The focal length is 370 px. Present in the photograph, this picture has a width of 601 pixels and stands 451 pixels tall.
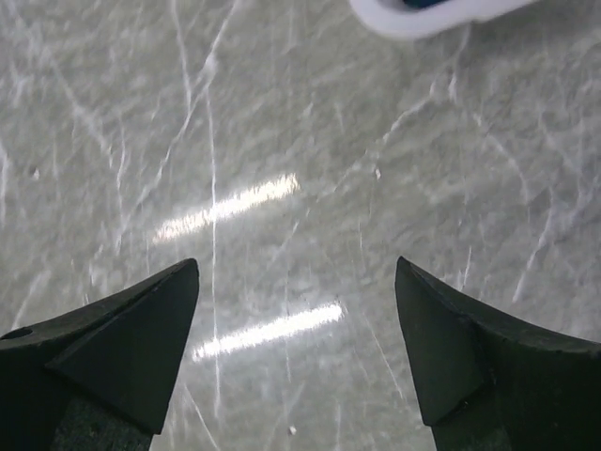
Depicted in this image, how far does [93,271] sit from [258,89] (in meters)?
0.262

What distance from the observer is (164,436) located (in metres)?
0.399

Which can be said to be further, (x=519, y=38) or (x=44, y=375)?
(x=519, y=38)

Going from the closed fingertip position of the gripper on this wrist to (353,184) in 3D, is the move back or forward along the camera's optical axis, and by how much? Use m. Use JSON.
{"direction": "forward", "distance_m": 0.178}

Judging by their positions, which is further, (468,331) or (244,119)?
(244,119)

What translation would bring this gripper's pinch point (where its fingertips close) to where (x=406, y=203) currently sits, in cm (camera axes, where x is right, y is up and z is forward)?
(9.0, 3.6, 17.0)

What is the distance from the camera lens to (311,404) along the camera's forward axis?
1.174ft

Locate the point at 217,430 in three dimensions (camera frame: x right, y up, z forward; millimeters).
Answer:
(-95, -217, 384)

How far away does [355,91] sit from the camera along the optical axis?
0.319 meters

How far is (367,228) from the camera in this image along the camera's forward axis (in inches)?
12.93

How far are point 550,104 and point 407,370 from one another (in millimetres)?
253

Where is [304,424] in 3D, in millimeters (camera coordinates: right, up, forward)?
(-3, -197, 362)

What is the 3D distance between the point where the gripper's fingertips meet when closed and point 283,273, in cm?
20.3

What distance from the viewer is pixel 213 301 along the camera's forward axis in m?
0.369

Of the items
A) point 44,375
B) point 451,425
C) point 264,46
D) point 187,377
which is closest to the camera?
point 44,375

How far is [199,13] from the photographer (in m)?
0.341

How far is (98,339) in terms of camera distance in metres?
0.080

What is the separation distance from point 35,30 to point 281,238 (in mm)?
338

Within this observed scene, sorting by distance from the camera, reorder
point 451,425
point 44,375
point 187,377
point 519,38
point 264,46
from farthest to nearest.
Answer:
point 187,377 → point 264,46 → point 519,38 → point 451,425 → point 44,375

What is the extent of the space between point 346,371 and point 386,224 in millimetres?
144

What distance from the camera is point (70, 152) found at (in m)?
0.387

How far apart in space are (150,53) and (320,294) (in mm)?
284

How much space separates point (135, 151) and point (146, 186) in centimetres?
3.7

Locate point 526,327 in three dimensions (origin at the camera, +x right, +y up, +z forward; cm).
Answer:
(4.9, -2.3, 8.2)

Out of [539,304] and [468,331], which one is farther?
[539,304]

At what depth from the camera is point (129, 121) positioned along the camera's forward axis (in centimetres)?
36.8

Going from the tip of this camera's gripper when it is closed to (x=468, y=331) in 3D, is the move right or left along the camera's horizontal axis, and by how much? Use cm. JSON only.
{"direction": "right", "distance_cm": 4.1}
